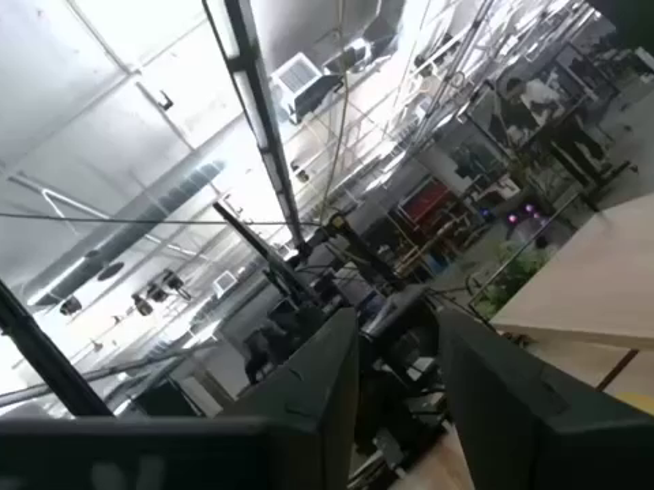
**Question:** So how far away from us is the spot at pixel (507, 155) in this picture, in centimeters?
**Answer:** 455.6 cm

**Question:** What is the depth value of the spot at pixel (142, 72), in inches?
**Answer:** 113.5 in

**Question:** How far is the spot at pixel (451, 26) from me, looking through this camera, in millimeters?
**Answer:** 4723 mm

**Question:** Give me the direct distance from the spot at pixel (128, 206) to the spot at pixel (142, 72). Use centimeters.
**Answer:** 135.1 cm

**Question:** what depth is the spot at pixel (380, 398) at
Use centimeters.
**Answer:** 76.2 cm

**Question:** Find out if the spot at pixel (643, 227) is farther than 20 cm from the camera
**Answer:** yep

